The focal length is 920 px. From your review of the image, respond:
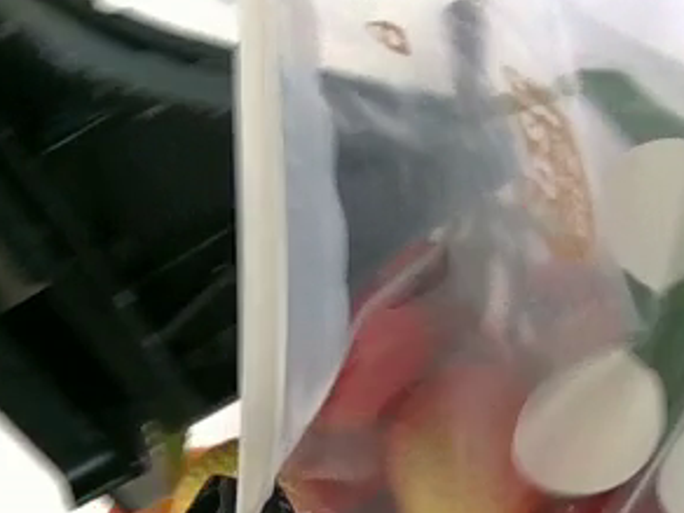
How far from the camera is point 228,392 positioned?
17.1 centimetres

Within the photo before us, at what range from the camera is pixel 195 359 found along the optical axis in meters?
0.168

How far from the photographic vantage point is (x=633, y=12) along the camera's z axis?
30.8cm

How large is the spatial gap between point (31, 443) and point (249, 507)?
1.92 inches

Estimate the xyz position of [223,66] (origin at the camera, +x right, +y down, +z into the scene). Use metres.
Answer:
(-0.020, -0.032, 0.159)

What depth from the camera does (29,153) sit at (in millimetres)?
137

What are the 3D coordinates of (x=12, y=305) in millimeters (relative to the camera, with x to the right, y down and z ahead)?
(-51, 8, 140)

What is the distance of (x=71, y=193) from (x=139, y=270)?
2.0cm

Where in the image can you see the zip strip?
(265,148)

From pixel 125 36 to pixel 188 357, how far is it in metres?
0.057

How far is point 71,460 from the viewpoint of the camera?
0.497ft

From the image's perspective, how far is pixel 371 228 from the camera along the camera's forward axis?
0.588 ft

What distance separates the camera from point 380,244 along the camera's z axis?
0.181 m

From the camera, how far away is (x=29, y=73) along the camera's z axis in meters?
0.132
